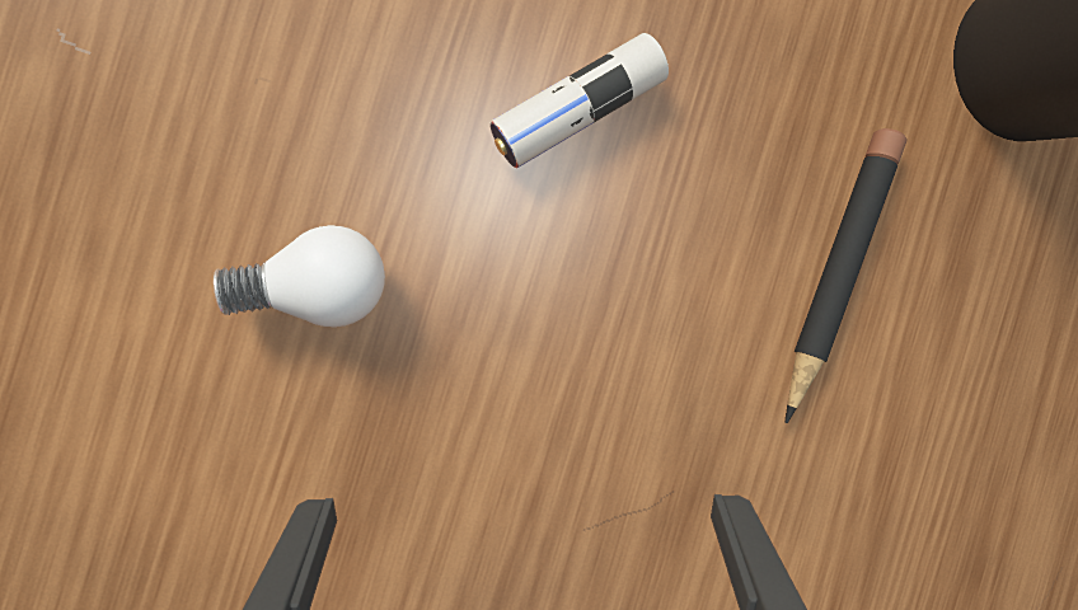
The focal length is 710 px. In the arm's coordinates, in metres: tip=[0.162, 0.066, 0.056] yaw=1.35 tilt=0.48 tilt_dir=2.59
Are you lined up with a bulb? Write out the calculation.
Bulb: at (309, 280)
Where the gripper would land: (480, 421)
Offset right in the picture ≈ -0.042 m
Offset up in the picture ≈ 0.041 m
Picture right, in the arm's axes = (cos(yaw), sin(yaw)) = (cos(1.35), sin(1.35)) = (0.219, 0.976)
Picture up, in the arm's axes = (-sin(yaw), cos(yaw)) = (-0.976, 0.219)
Move = offset right · picture right + offset up · picture up = -0.042 · (0.219, 0.976) + 0.041 · (-0.976, 0.219) = (-0.049, -0.032) m
Goal = tip + move = (0.162, 0.066) + (-0.049, -0.032) = (0.113, 0.034) m
Length of the move = √((-0.049)² + (-0.032)²) = 0.059 m
Lined up (within 0.02 m)? 0.059 ≥ 0.02, so no
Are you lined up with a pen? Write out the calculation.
Pen: at (844, 261)
Where the gripper would land: (480, 421)
Offset right in the picture ≈ 0.108 m
Offset up in the picture ≈ 0.046 m
Picture right, in the arm's axes = (cos(yaw), sin(yaw)) = (cos(1.35), sin(1.35)) = (0.219, 0.976)
Picture up, in the arm's axes = (-sin(yaw), cos(yaw)) = (-0.976, 0.219)
Move = offset right · picture right + offset up · picture up = 0.108 · (0.219, 0.976) + 0.046 · (-0.976, 0.219) = (-0.021, 0.115) m
Goal = tip + move = (0.162, 0.066) + (-0.021, 0.115) = (0.141, 0.181) m
Length of the move = √((-0.021)² + 0.115²) = 0.117 m
Lined up (within 0.02 m)? 0.117 ≥ 0.02, so no
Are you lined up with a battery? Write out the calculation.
Battery: at (580, 99)
Where the gripper would land: (480, 421)
Offset right in the picture ≈ 0.025 m
Offset up in the picture ≈ 0.088 m
Picture right, in the arm's axes = (cos(yaw), sin(yaw)) = (cos(1.35), sin(1.35)) = (0.219, 0.976)
Picture up, in the arm's axes = (-sin(yaw), cos(yaw)) = (-0.976, 0.219)
Move = offset right · picture right + offset up · picture up = 0.025 · (0.219, 0.976) + 0.088 · (-0.976, 0.219) = (-0.080, 0.044) m
Goal = tip + move = (0.162, 0.066) + (-0.080, 0.044) = (0.082, 0.110) m
Length of the move = √((-0.080)² + 0.044²) = 0.091 m
Lined up (within 0.02 m)? 0.091 ≥ 0.02, so no
